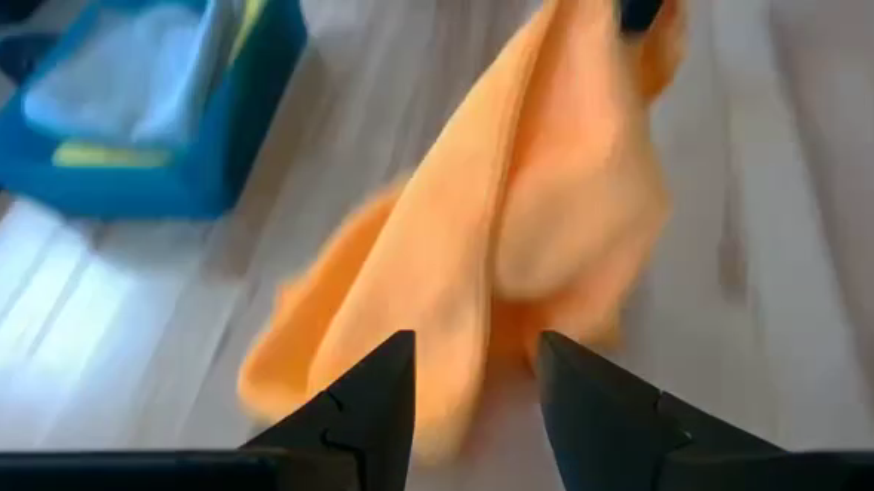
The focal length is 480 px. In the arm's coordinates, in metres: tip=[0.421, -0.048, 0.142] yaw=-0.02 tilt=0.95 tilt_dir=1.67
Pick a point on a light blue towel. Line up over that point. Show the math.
Light blue towel: at (120, 95)
Where the gripper would land: (512, 479)
Gap right in the picture ≈ -0.264 m
Gap up in the picture ≈ 0.262 m
Picture right, in the arm's axes = (cos(yaw), sin(yaw)) = (cos(-0.02), sin(-0.02)) = (1.000, -0.020)
Picture up, in the arm's axes = (-sin(yaw), cos(yaw)) = (0.020, 1.000)
Move = gap right × picture right + gap up × picture up = -0.264 × (1.000, -0.020) + 0.262 × (0.020, 1.000) = (-0.259, 0.267) m
New position = tip + move = (0.421, -0.048) + (-0.259, 0.267) = (0.162, 0.219) m
Length of the move = √((-0.259)² + 0.267²) = 0.372 m
Lined up before moving (within 0.02 m)? 0.372 ≥ 0.02, so no
